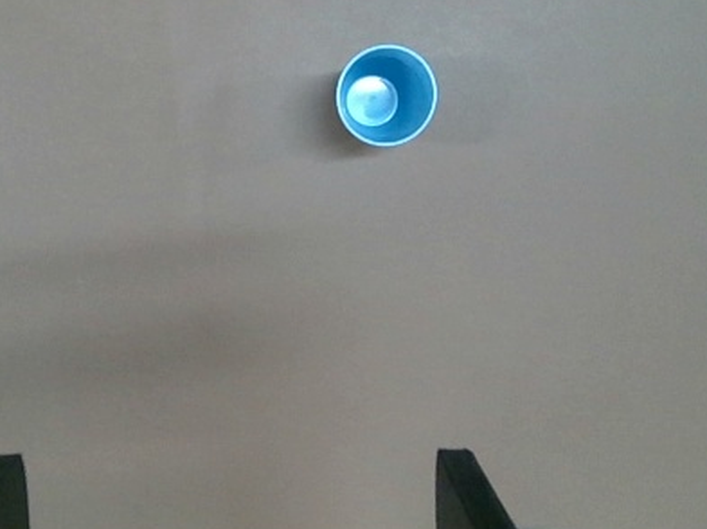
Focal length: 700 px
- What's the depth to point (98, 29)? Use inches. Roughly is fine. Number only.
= 24
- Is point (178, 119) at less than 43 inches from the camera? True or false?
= true
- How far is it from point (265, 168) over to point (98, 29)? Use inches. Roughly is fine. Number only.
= 8
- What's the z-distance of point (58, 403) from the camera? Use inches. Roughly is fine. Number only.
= 27
